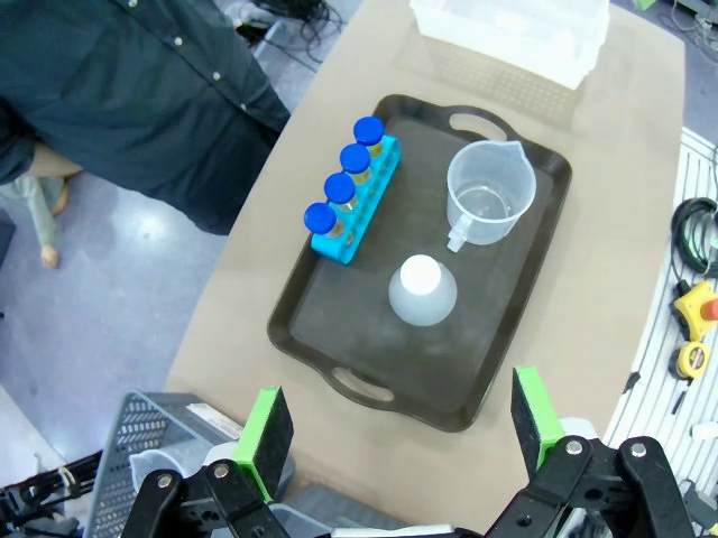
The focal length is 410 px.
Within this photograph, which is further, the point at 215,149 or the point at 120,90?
the point at 215,149

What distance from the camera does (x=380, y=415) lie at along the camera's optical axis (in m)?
0.50

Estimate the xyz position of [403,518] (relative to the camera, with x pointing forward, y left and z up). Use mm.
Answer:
(471, -57, -322)

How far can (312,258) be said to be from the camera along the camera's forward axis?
0.54 m

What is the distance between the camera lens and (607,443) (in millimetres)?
553

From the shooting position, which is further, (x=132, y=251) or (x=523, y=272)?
(x=132, y=251)

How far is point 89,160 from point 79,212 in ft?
5.58

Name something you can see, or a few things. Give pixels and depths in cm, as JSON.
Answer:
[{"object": "tray", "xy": [494, 335], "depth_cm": 49.0}, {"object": "small blue rack", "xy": [338, 241], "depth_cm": 48.8}]

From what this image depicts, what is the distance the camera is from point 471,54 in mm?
567

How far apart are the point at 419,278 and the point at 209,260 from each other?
1.40m

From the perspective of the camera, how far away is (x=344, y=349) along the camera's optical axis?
0.52m

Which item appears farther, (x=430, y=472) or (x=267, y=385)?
(x=267, y=385)

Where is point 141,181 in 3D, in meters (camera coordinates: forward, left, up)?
(0.600, 0.365, 0.158)

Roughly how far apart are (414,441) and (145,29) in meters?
0.65

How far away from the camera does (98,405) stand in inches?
62.28

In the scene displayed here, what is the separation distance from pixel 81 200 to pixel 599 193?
2.29 meters

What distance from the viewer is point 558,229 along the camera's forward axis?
0.50 m

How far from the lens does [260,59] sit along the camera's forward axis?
1565mm
